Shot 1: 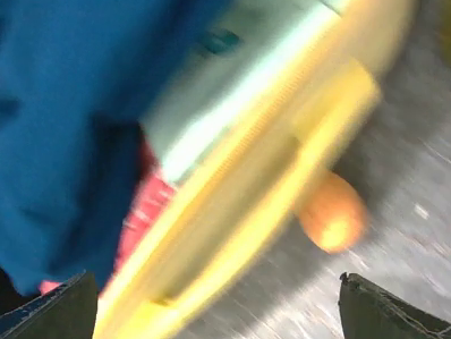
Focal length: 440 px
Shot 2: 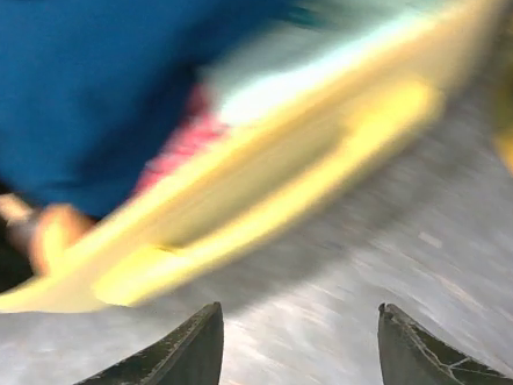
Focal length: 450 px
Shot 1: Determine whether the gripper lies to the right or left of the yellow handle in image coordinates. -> left
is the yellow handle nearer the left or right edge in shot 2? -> right
